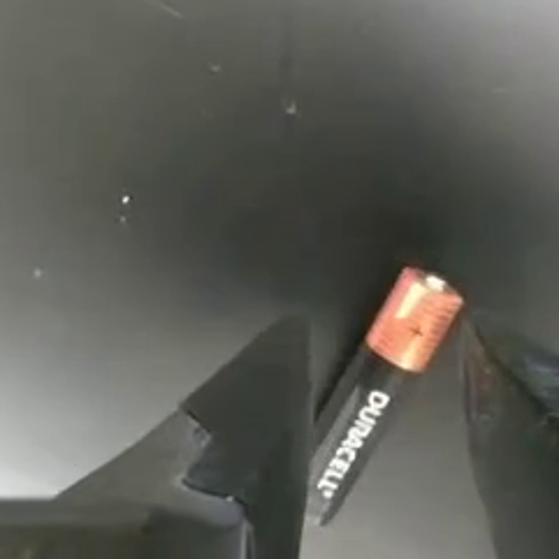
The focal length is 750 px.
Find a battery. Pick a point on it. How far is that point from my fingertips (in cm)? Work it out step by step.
Where the fingertips would meet: pixel (384, 347), depth ≈ 10.9 cm
Battery: pixel (420, 309), depth ≈ 12.1 cm
Forward = object depth − fingertip depth = 12.1 − 10.9 = 1.2 cm
Right of the fingertips ≈ 0.7 cm
Down from the fingertips ≈ -0.4 cm
Straight-line distance = √(forward² + right² + down²) = √(1.2² + 0.7² + (-0.4)²) = 1.4 cm
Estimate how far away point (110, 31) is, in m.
0.123
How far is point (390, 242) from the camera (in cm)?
13.0
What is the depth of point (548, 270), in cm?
13.0
